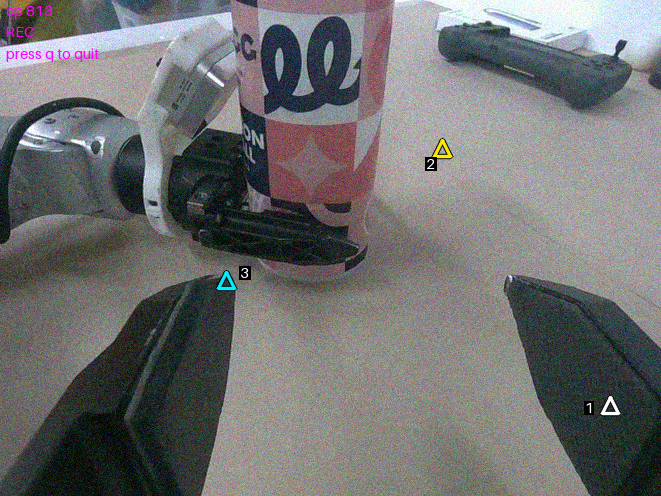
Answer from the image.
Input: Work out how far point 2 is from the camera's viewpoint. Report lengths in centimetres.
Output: 34.5 centimetres.
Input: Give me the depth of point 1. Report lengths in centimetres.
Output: 6.5 centimetres.
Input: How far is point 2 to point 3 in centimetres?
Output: 29.4 centimetres.
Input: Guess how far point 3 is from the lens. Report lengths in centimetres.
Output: 9.3 centimetres.
